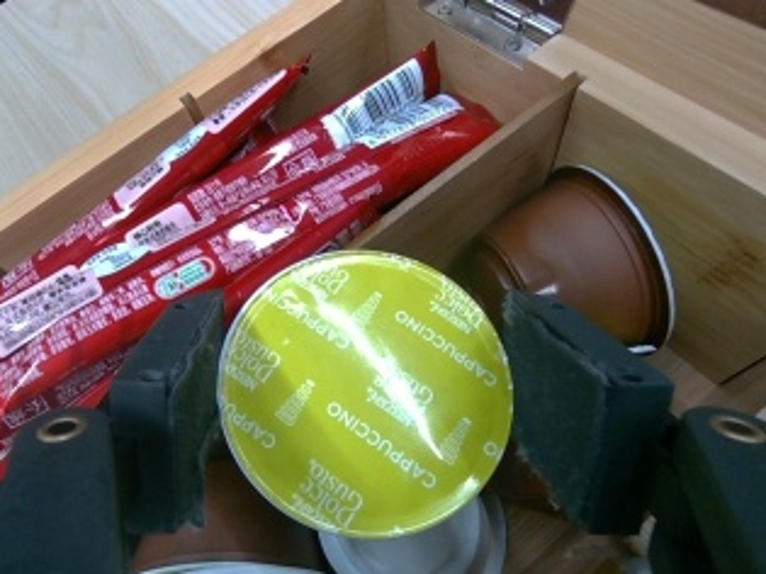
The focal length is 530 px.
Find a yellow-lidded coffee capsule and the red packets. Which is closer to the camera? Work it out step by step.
Yellow-lidded coffee capsule: pixel (365, 390), depth ~ 8.0 cm
Red packets: pixel (166, 244), depth ~ 12.2 cm
Compare the depths: 8.0 < 12.2
Closer to the camera: yellow-lidded coffee capsule
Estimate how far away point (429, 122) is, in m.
0.140
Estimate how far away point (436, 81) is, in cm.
15.3
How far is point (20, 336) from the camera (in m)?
0.111
